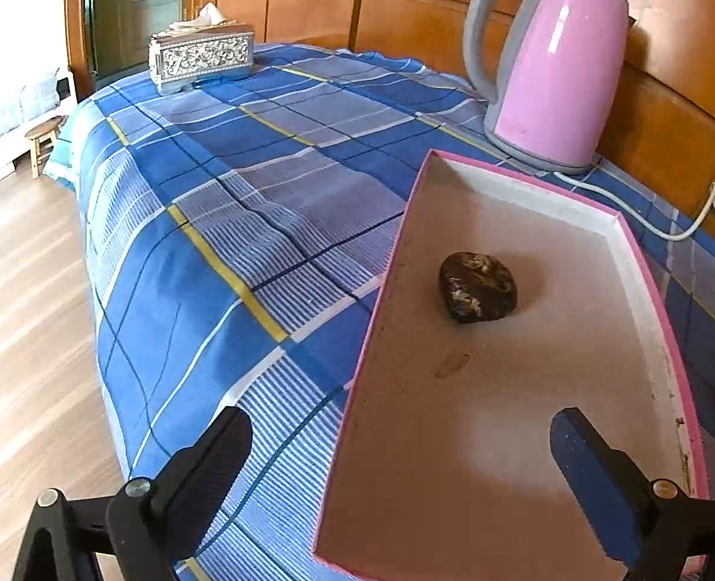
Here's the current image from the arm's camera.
Is the tissue box @ x=200, y=53 farther from the camera than the pink kettle @ x=553, y=63, or is it the other way around? Reply in plain English. -> the tissue box
How far is the pink kettle @ x=553, y=63 away from the tissue box @ x=200, y=53, in cm? Reply in plain English. -> Just about 50.1 centimetres.
How far apart are the spot at x=639, y=235 and the pink-rimmed tray @ x=667, y=339 in real space, point to point, in cm? Reply in plain English. -> 18.5 centimetres
Any idea how far the spot at x=140, y=163 is from the spot at x=192, y=414, in cm? Reply in plain English. -> Somewhere around 26.6 centimetres.
